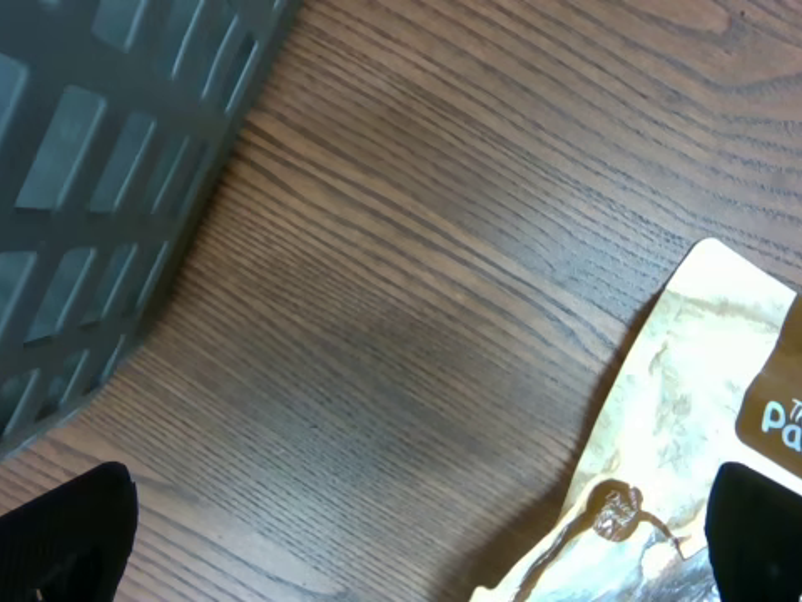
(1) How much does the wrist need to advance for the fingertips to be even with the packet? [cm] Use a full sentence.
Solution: The along-axis distance from the fingertips to the packet works out to 9.4 cm.
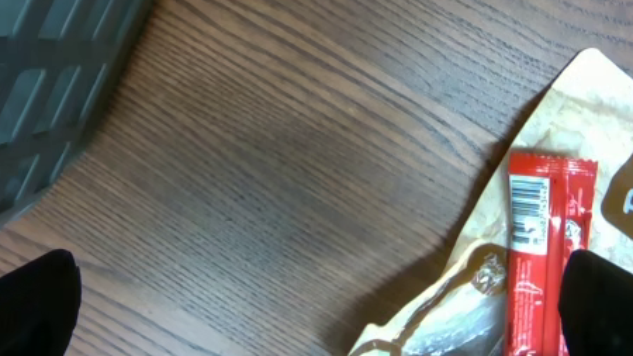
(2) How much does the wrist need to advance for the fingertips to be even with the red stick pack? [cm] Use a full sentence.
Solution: The along-axis distance from the fingertips to the red stick pack works out to 9.1 cm.
